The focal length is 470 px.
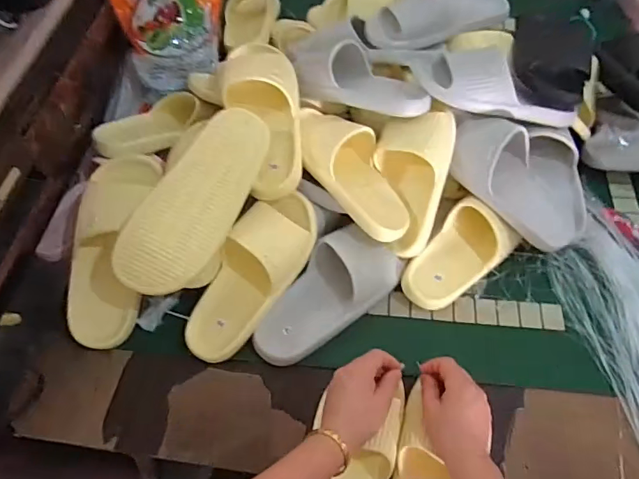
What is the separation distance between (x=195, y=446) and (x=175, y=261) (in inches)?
9.09

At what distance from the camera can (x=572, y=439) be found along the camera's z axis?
1.847 ft

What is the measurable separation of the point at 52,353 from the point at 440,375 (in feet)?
1.602

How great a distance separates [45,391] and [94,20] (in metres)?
0.509

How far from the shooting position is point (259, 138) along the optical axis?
0.624 meters

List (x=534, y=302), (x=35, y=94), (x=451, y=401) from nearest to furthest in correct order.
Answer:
1. (x=451, y=401)
2. (x=35, y=94)
3. (x=534, y=302)

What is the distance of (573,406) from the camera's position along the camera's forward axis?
1.902ft

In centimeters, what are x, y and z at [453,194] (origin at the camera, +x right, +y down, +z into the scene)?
(21.1, -7.1, 72.9)

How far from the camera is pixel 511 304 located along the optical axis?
0.660 m

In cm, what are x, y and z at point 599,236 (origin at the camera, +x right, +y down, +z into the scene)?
(42.1, -0.4, 68.4)

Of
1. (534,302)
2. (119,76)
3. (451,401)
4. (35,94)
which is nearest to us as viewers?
(451,401)

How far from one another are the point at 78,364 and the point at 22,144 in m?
0.283

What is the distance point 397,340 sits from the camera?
658 millimetres

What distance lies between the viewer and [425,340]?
25.90 inches

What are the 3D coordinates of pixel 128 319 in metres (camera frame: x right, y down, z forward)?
(-0.260, 0.110, 0.653)

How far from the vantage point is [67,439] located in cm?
60.4

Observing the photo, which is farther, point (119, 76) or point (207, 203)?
point (119, 76)

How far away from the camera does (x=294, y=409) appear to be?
0.610 m

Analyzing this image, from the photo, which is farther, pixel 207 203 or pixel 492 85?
pixel 492 85

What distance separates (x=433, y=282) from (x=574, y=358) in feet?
0.690

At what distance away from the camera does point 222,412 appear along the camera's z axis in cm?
60.4

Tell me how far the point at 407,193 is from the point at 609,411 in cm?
38.9

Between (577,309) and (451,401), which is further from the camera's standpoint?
(577,309)
